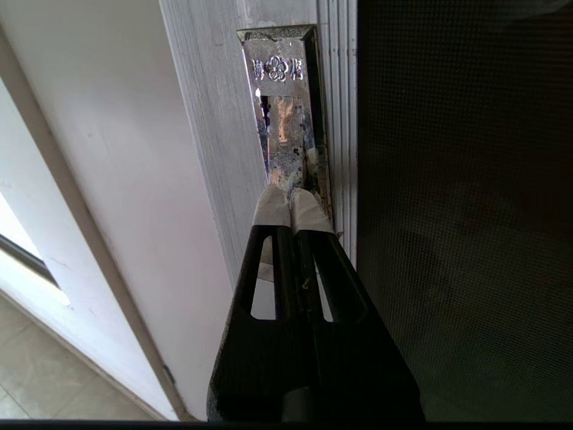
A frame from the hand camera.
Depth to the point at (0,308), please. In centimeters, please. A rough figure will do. I'd say 207 cm.
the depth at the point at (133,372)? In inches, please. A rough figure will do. It's roughly 52 in from the lens.
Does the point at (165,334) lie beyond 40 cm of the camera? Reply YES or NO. YES
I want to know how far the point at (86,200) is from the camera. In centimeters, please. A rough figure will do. Maybe 81 cm.
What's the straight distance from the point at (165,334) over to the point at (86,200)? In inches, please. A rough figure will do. It's about 16 in.
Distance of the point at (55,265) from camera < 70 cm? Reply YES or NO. NO
